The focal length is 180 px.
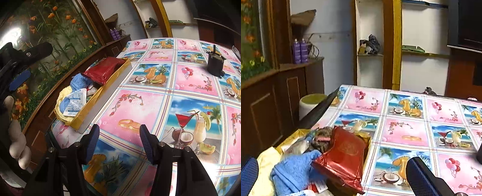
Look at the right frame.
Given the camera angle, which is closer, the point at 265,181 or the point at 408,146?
the point at 265,181

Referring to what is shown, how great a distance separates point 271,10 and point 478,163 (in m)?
1.490

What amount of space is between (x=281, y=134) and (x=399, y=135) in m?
1.260

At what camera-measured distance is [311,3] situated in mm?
1633

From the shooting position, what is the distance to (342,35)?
171.0 cm

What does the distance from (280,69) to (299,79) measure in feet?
0.646

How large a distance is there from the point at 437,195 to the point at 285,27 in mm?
1622

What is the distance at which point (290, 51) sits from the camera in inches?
57.68

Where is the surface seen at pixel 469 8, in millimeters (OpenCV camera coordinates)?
(980, -782, 1236)

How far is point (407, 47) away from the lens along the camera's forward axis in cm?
160.2

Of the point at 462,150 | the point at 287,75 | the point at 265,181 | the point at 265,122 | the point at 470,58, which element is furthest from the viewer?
the point at 470,58

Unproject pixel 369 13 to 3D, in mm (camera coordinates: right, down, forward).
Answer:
(96, -773, 1548)

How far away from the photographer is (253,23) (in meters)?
1.075

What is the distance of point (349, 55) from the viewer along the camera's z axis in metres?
1.760

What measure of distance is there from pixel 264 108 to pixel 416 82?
1.372 metres

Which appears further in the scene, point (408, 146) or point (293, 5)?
point (293, 5)

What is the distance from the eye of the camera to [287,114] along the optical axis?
1456 mm

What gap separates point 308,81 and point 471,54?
62.33 inches

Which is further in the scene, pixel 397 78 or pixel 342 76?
pixel 342 76

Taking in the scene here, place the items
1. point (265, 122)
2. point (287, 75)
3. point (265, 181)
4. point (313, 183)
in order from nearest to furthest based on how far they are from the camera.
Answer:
1. point (265, 181)
2. point (313, 183)
3. point (265, 122)
4. point (287, 75)

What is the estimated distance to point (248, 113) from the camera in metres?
1.005

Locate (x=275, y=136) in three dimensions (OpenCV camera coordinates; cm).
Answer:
(-69.8, 30.9, 133.5)

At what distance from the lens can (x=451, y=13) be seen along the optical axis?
1295mm
